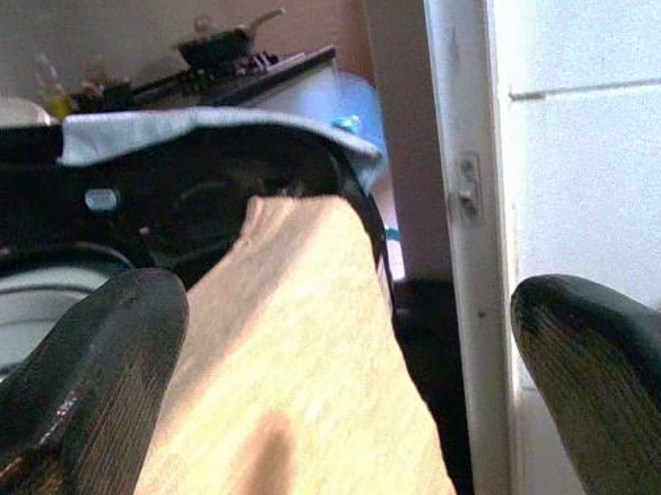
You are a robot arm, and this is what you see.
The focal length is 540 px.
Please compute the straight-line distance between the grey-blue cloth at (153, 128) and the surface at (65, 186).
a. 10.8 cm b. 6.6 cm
a
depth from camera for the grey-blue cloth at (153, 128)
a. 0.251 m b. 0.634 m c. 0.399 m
c
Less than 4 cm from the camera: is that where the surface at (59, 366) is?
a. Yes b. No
b
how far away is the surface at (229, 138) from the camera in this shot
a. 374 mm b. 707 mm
a
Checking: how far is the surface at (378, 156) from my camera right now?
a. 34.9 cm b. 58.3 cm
a
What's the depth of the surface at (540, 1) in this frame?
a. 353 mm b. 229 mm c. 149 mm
a
